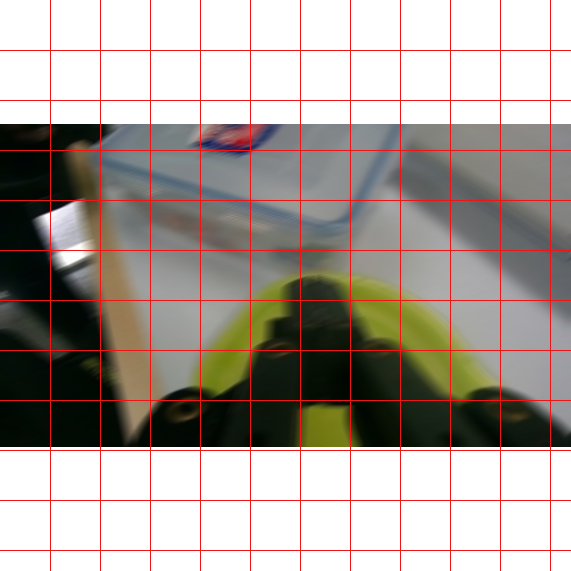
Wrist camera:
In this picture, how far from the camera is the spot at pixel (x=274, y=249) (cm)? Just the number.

18.1

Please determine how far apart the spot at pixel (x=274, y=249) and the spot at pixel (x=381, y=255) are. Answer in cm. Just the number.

8.6

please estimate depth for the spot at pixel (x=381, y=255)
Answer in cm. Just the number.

21.6

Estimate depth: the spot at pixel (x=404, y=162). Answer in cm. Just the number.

26.6

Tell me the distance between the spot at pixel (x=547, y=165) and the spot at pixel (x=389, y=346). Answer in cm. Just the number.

25.7

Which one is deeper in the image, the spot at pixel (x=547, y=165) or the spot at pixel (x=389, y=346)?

spot at pixel (x=547, y=165)

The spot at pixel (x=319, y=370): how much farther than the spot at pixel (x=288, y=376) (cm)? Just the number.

2.0

